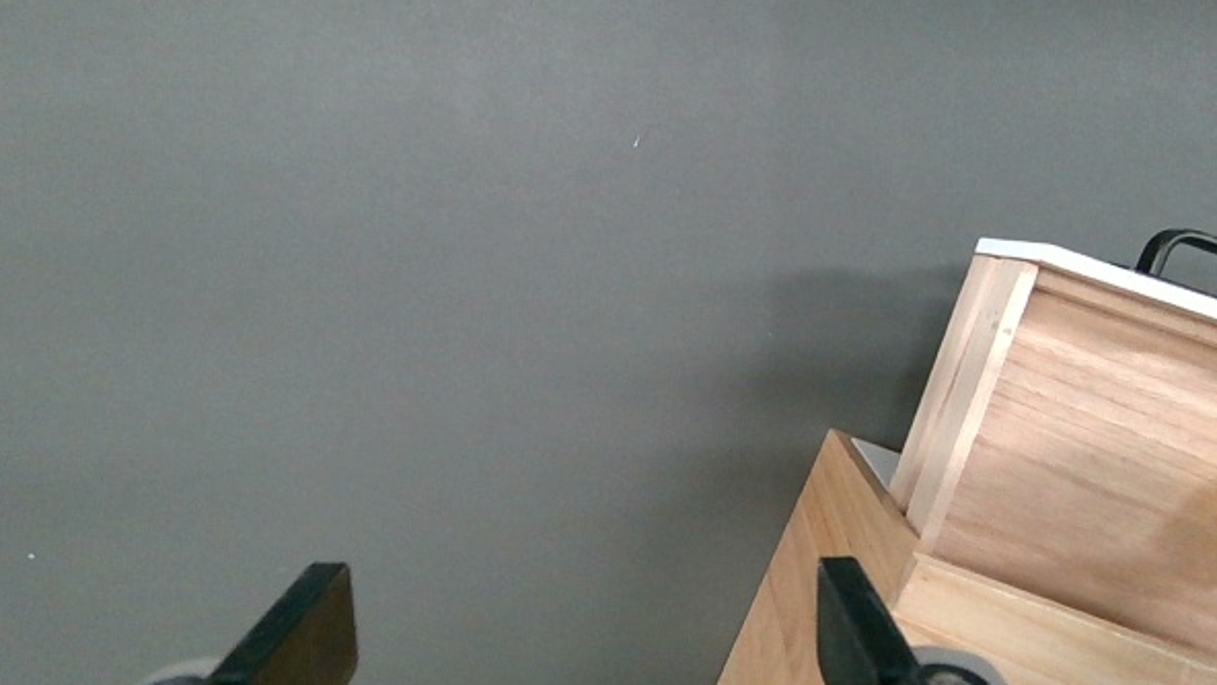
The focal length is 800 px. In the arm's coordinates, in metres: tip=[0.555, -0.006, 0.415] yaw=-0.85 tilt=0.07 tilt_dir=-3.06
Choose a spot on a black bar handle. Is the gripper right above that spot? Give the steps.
Black bar handle: at (1160, 245)
Where the gripper would land: (650, 312)
Error right in the image: about 0.277 m
Error up in the image: about 0.053 m
Image right, in the arm's axes = (cos(yaw), sin(yaw)) = (cos(-0.85), sin(-0.85)) = (0.660, -0.751)
Image up, in the arm's axes = (-sin(yaw), cos(yaw)) = (0.751, 0.660)
Move = error right * image right + error up * image up = 0.277 * (0.660, -0.751) + 0.053 * (0.751, 0.660) = (0.223, -0.173) m
Target = tip + move = (0.555, -0.006) + (0.223, -0.173) = (0.778, -0.179) m
Distance to move = sqrt(0.223^2 + (-0.173)^2) = 0.282 m
Lined up (within 0.02 m)? 0.282 >= 0.02, so no
